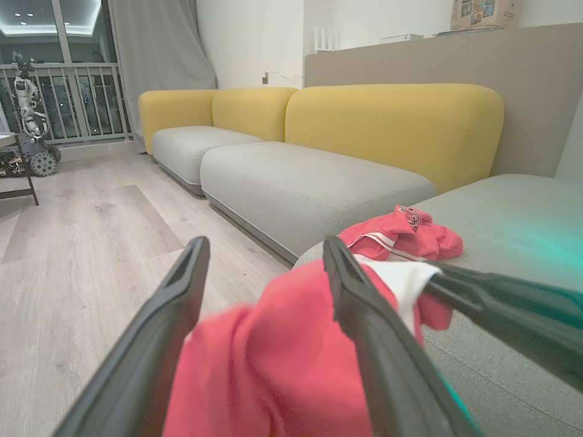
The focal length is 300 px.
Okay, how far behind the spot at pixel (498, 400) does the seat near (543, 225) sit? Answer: About 1.0 feet.
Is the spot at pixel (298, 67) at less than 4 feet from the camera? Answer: No.
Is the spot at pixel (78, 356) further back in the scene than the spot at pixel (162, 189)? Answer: No.
